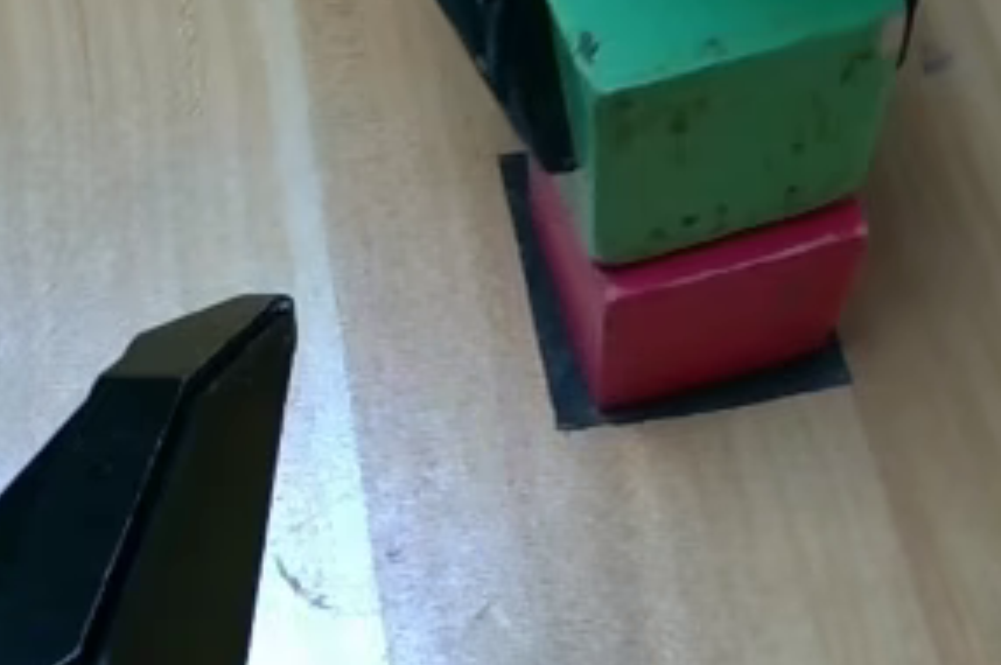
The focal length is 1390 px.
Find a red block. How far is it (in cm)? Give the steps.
Location: (694, 299)
Edges: (558, 289), (840, 314)
Size in the image = sqrt((840 - 558)^2 + (314 - 289)^2) = 283 px
Real size ≈ 4.5 cm
Depth = focal length * real size / size in the image = 1390 * 4.5 / 283 = 22.1 cm
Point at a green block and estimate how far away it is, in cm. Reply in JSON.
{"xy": [715, 22], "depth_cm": 16.8}
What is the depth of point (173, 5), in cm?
26.6
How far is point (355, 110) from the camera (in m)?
0.255
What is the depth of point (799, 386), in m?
0.231
